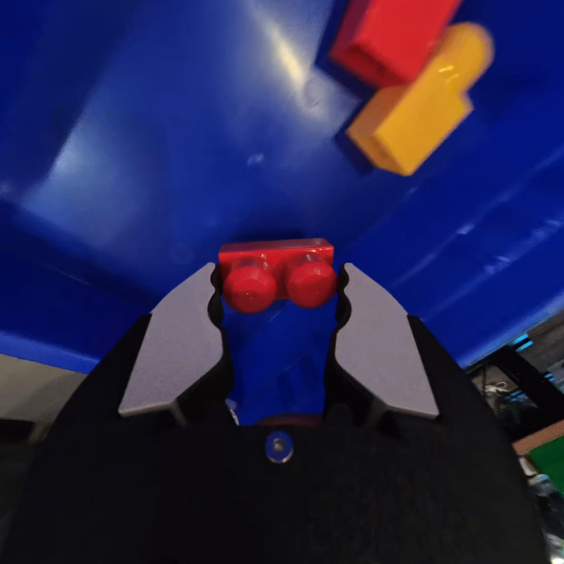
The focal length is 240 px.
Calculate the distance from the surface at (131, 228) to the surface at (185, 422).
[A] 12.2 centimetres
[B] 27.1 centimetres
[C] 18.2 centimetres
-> A
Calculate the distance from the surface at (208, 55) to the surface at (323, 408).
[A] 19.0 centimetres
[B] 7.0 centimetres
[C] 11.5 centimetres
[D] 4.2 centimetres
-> A
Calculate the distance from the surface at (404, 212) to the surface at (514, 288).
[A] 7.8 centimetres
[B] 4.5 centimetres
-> A
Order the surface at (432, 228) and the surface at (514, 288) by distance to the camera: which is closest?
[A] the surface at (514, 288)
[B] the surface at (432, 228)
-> A
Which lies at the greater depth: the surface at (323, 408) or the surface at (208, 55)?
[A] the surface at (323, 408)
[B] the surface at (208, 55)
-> A
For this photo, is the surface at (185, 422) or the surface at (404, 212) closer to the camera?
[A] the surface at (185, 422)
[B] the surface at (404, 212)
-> A
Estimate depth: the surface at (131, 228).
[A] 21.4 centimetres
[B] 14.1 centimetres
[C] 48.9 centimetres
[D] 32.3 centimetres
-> B
